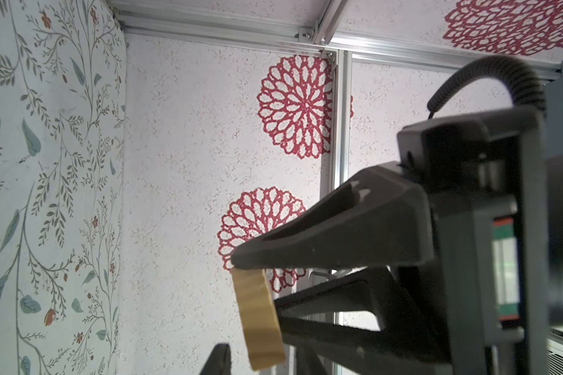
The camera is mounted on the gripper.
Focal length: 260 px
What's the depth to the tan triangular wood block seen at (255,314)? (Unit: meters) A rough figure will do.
Depth: 0.10 m.
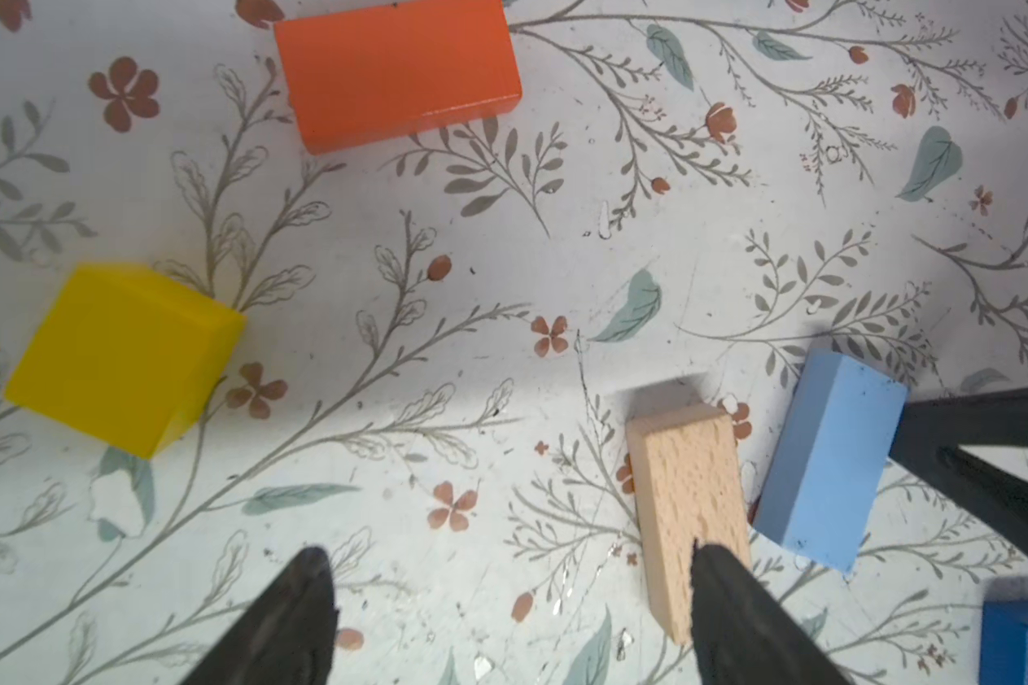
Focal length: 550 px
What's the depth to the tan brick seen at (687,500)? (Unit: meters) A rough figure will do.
Depth: 0.16 m.
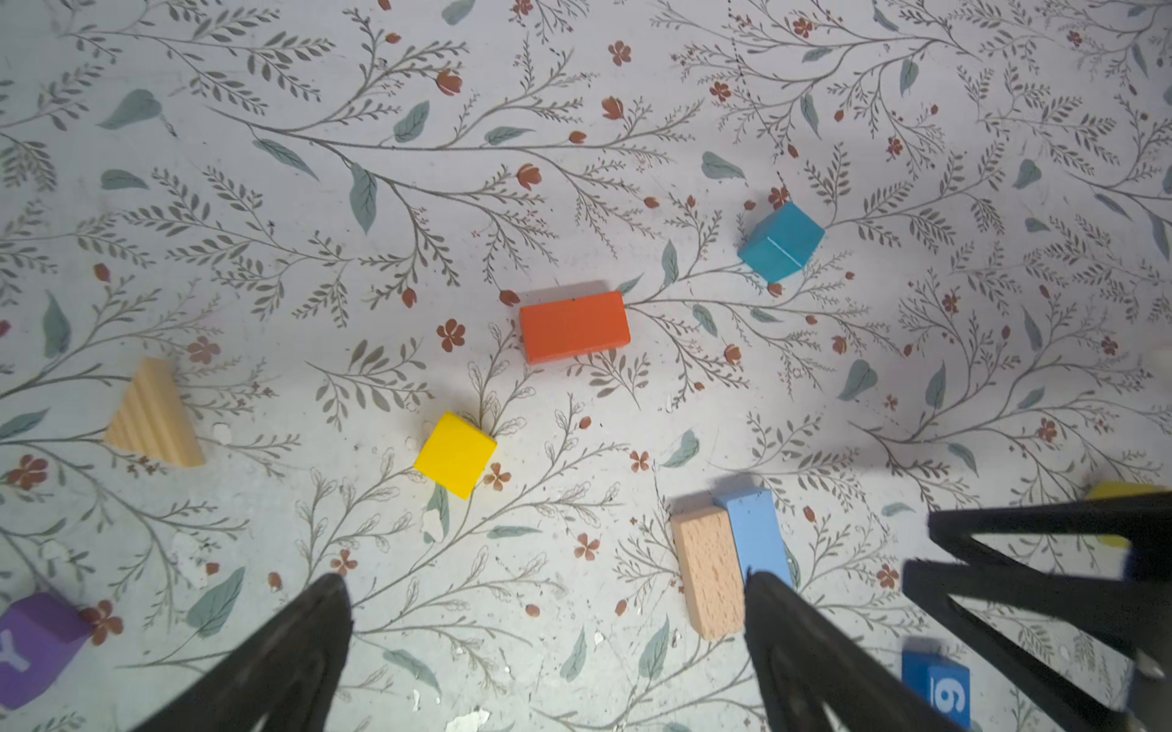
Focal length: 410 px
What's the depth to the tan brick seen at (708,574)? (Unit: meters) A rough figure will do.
Depth: 0.23 m.
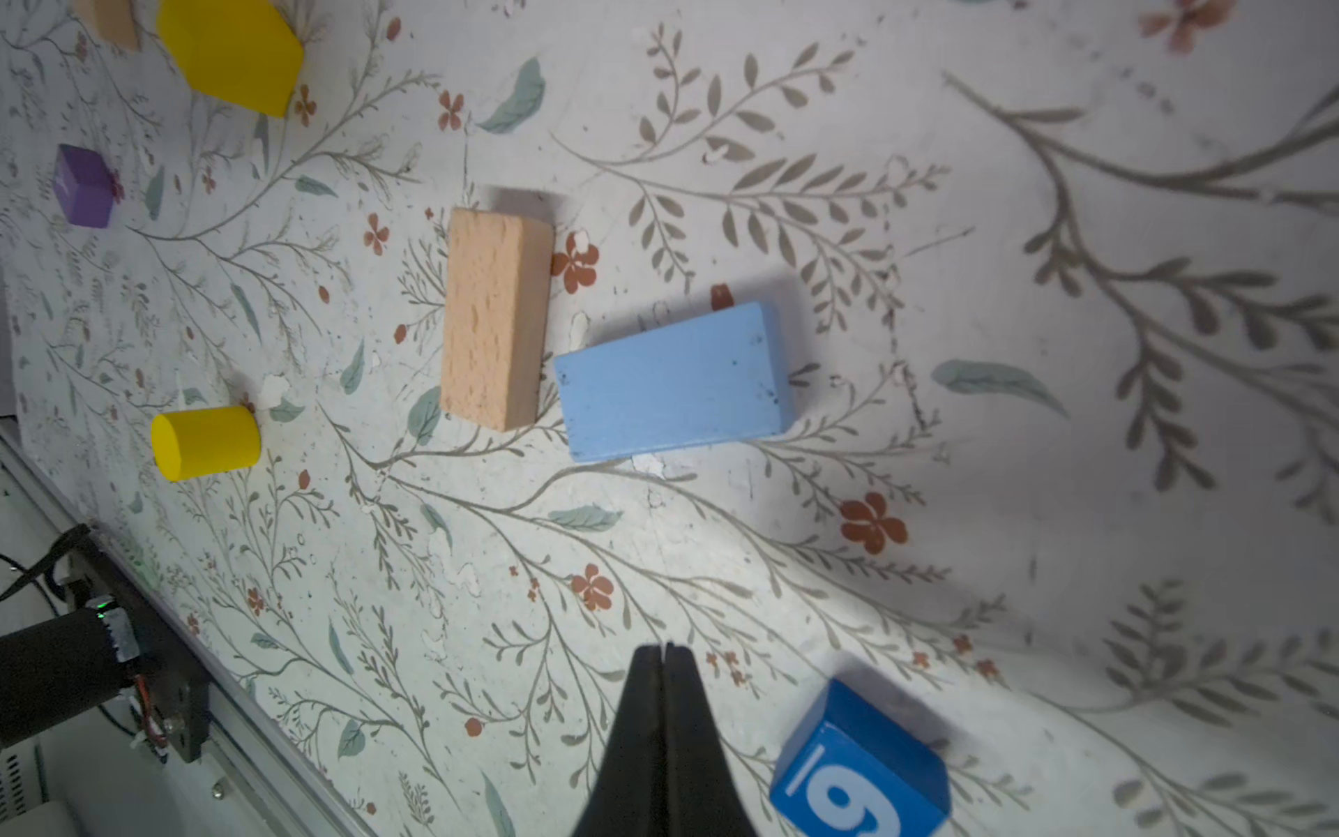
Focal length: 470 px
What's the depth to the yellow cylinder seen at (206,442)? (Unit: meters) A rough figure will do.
Depth: 0.22 m.
